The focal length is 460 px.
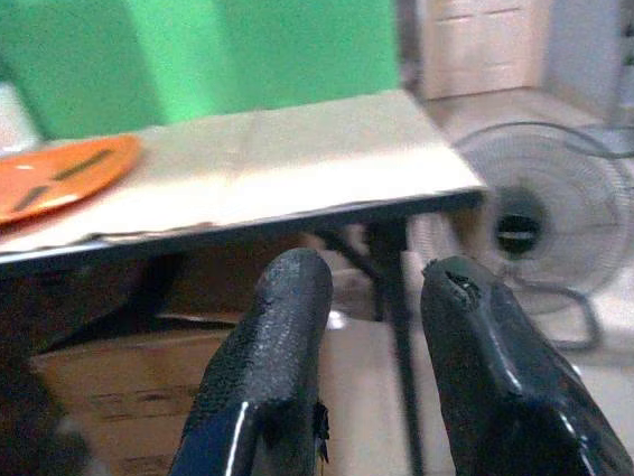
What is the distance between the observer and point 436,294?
0.281 feet

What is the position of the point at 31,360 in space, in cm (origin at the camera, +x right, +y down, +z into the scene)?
(-33.6, 14.4, 54.8)

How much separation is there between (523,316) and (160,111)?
26.08 inches

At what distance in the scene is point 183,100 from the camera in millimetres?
644

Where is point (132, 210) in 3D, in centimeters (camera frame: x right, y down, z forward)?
(-15.9, -2.4, 40.0)

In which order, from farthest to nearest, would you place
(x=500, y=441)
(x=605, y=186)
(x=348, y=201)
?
(x=605, y=186) → (x=348, y=201) → (x=500, y=441)

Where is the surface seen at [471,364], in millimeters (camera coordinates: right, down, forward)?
(23, 19, 68)

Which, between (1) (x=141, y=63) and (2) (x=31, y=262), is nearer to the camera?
(2) (x=31, y=262)

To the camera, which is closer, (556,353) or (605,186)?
(556,353)

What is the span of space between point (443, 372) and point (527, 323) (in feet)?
0.068

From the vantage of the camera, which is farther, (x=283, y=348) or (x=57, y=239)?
(x=57, y=239)

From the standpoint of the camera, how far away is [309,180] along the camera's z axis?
39.6 centimetres

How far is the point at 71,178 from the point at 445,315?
0.527 m

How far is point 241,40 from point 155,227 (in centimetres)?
35.0

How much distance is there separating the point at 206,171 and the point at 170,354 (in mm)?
225

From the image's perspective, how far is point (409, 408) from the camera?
1.857 feet

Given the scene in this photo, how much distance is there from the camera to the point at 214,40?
603mm

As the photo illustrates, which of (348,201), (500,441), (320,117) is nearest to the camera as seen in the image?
(500,441)

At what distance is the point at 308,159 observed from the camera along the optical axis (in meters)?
0.446

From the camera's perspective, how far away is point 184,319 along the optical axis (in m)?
0.540

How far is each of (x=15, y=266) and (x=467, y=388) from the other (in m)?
0.378

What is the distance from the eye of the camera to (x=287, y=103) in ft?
2.101

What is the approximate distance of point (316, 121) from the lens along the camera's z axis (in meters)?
0.547
